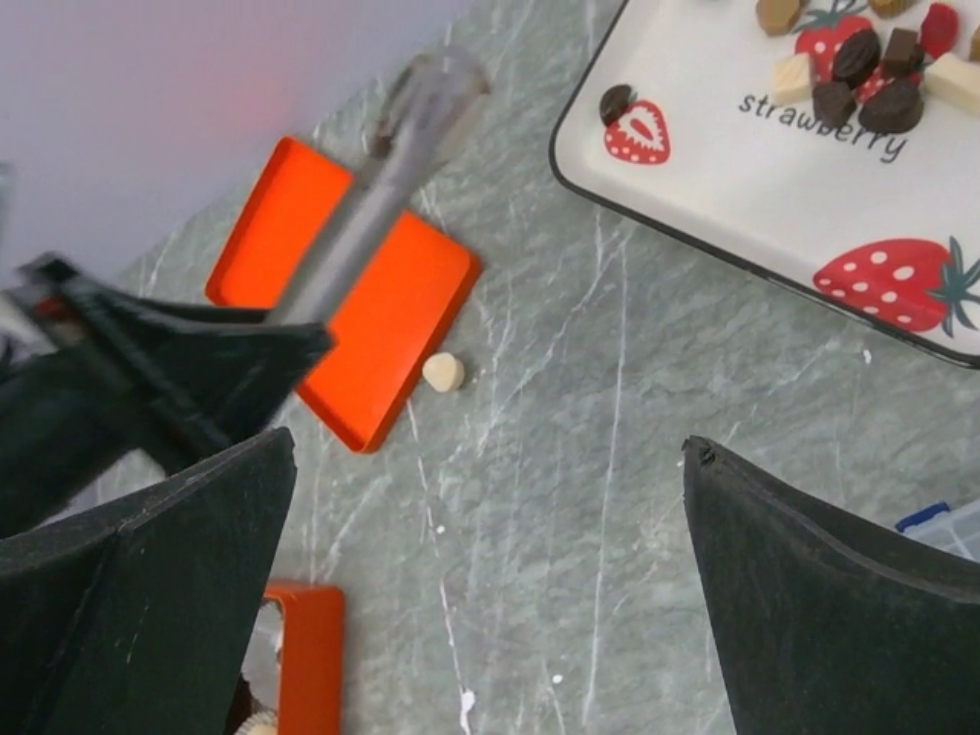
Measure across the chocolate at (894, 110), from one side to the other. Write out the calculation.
True size ≈ 2.9 cm
Edge pixels: (877, 93), (912, 128)
Apparent size = √((912 - 877)² + (128 - 93)²) = 49 px
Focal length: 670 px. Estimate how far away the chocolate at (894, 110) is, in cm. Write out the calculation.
Depth = focal length × true size / apparent size = 670 × 2.9 / 49 = 39.7 cm
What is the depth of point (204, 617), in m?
0.107
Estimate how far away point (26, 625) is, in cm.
6.8
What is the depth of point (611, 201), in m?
0.476
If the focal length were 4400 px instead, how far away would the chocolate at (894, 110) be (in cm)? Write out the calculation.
Depth = focal length × true size / apparent size = 4400 × 2.9 / 49 = 260.4 cm
